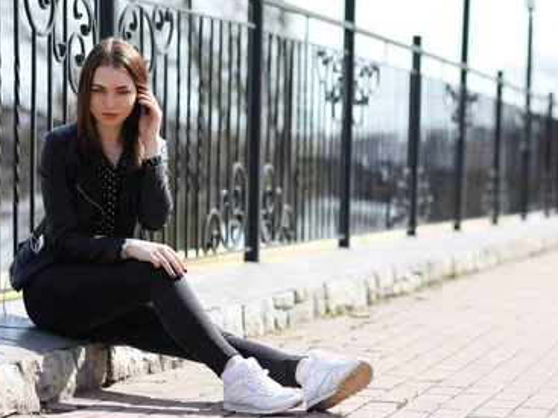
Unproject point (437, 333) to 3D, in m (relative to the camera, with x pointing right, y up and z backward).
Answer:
(0.92, -0.73, -7.22)

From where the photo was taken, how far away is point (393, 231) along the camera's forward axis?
12.4 metres

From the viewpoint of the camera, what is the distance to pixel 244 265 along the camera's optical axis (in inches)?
319

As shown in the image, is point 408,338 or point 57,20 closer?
point 57,20

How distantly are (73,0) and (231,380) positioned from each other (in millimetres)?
2134

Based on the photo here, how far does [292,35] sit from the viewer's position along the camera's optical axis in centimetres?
883

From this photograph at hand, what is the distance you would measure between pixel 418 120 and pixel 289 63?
3.66 m

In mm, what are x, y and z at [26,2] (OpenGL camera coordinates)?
(-1106, 906, -5439)

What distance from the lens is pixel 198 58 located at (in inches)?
292

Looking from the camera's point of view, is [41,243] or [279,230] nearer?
[41,243]

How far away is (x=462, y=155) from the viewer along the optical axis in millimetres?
14192

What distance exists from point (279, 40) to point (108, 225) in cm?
383

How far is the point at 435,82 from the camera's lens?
12.8 meters

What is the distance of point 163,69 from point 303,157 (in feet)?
8.21

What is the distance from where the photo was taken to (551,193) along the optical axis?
20.3m

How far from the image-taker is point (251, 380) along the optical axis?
4675mm

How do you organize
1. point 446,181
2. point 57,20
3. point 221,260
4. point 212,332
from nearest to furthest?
point 212,332 < point 57,20 < point 221,260 < point 446,181

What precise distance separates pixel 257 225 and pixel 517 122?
10.0 metres

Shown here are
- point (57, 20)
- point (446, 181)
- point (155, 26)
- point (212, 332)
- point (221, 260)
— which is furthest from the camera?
point (446, 181)

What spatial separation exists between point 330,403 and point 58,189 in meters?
1.34

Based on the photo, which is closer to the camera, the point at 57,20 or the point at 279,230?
the point at 57,20

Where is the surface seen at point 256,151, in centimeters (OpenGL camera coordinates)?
(-15, 38, -819)

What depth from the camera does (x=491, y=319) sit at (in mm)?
8008
